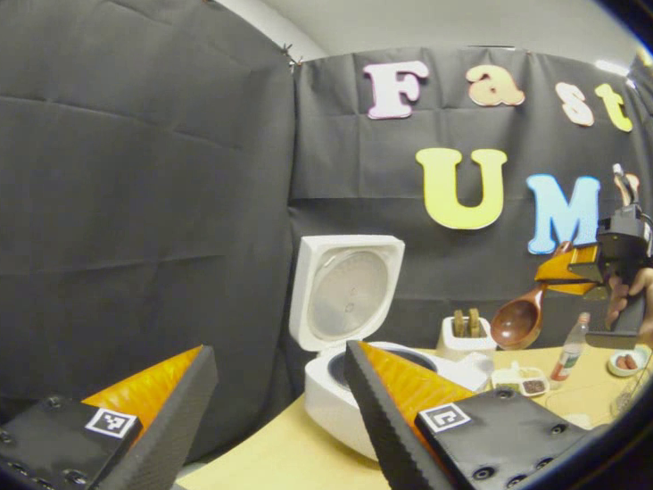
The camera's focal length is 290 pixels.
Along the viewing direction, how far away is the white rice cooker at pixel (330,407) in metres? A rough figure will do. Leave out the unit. 0.42
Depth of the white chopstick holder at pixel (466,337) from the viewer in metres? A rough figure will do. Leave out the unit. 0.58
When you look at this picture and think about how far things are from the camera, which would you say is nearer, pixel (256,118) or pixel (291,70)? pixel (256,118)
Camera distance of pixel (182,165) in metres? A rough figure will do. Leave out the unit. 0.67
